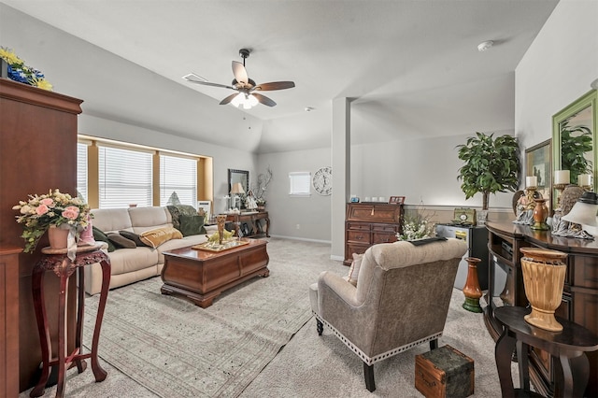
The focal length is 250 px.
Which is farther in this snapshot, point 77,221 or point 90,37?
point 90,37

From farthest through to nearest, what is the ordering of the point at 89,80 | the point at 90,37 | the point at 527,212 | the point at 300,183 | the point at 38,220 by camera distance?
the point at 300,183 > the point at 89,80 > the point at 90,37 > the point at 527,212 > the point at 38,220

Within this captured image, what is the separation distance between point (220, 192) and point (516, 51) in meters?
6.21

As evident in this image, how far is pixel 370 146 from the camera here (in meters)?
6.50

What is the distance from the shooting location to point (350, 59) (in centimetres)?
339

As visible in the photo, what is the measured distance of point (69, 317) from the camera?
1.87 m

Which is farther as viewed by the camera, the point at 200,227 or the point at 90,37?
the point at 200,227

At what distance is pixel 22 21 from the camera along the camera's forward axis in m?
2.65

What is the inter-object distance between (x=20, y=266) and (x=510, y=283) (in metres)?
3.80

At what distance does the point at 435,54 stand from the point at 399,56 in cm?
46

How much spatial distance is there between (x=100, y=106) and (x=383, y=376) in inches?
208

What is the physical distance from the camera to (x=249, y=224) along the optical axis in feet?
23.9

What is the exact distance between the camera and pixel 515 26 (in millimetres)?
2684

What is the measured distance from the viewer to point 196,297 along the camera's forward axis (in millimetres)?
2932

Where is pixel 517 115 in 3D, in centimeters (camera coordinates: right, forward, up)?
(299, 345, 114)

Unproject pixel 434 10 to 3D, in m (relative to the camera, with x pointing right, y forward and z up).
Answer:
(1.31, 2.44, 1.82)

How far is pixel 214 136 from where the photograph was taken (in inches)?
245

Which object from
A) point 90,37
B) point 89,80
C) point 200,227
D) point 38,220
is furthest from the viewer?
point 200,227

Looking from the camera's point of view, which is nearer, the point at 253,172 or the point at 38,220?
the point at 38,220

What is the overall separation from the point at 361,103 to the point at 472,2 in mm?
2693

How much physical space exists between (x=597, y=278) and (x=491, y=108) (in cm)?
443

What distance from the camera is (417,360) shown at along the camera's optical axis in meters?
1.70

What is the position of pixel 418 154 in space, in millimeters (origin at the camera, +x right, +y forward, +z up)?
(2788, 5895, 1039)
